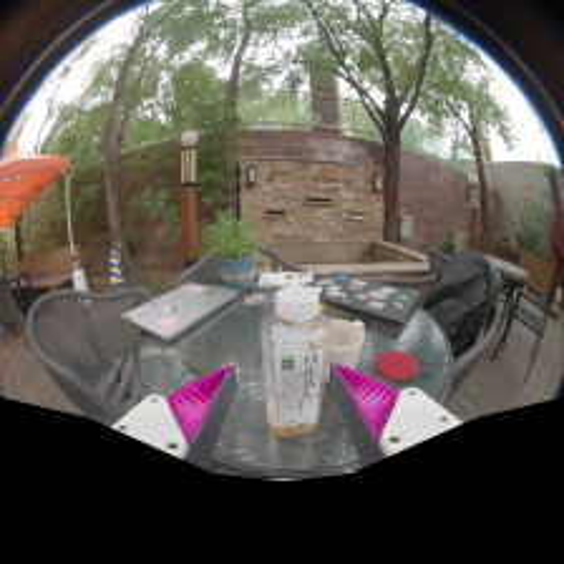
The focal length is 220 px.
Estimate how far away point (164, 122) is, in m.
2.046
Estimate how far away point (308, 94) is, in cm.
269.5
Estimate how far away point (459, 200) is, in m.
3.553
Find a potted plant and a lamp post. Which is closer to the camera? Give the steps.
Potted plant: at (232, 242), depth ~ 68.7 cm
Lamp post: at (190, 205), depth ~ 226.6 cm
Comparison: 68.7 < 226.6
Answer: potted plant
